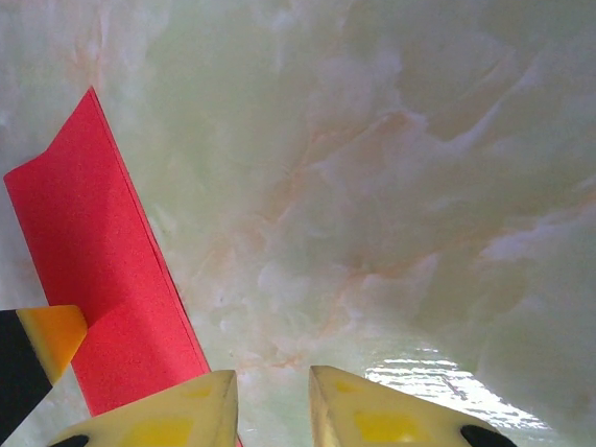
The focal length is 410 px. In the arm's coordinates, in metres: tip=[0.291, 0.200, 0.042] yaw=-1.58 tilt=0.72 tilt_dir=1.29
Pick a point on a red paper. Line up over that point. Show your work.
Red paper: pixel (96, 253)
Where the gripper would land: (340, 334)
Error right in the picture ≈ -0.126 m
Error up in the picture ≈ 0.001 m
Picture right, in the arm's axes = (cos(yaw), sin(yaw)) = (cos(-1.58), sin(-1.58)) = (-0.009, -1.000)
Picture up, in the arm's axes = (-sin(yaw), cos(yaw)) = (1.000, -0.009)
Move = error right · picture right + error up · picture up = -0.126 · (-0.009, -1.000) + 0.001 · (1.000, -0.009) = (0.002, 0.126) m
Target = tip + move = (0.291, 0.200) + (0.002, 0.126) = (0.293, 0.326) m
Length of the move = √(0.002² + 0.126²) = 0.126 m
Lined up before the move (within 0.02 m)? 0.126 ≥ 0.02, so no
